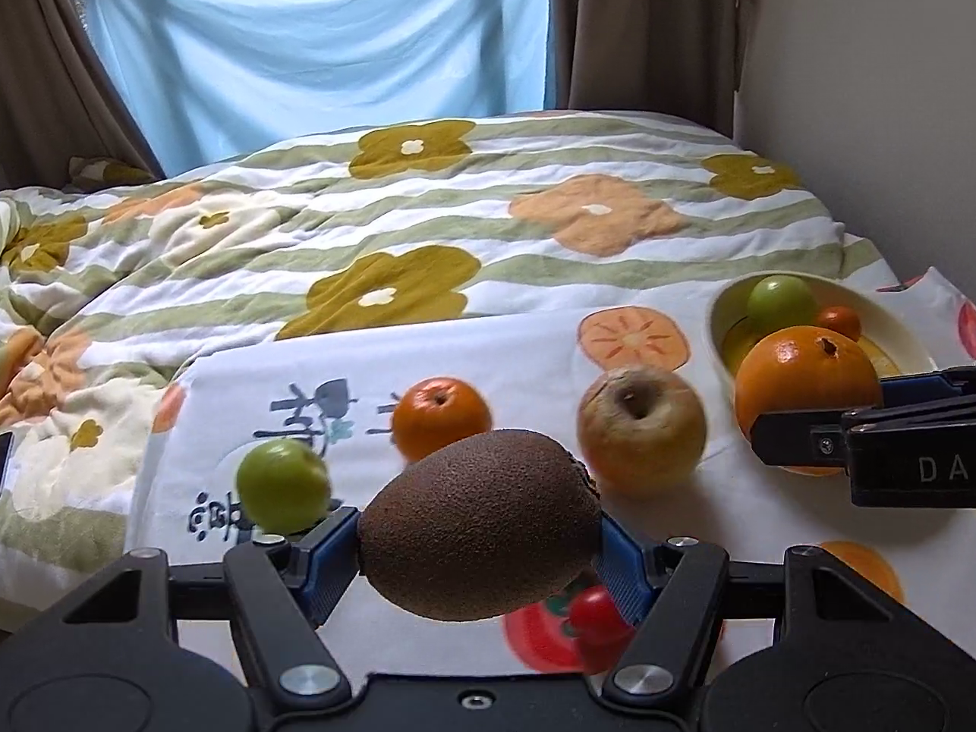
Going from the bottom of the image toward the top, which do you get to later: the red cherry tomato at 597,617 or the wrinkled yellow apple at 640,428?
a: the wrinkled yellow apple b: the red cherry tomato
a: the wrinkled yellow apple
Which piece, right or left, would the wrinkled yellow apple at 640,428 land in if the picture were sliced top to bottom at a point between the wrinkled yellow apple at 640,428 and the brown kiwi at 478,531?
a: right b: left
a: right
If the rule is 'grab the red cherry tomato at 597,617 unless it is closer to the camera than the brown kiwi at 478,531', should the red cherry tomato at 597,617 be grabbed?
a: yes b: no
a: yes
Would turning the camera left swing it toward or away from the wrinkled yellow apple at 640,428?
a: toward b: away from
b: away from
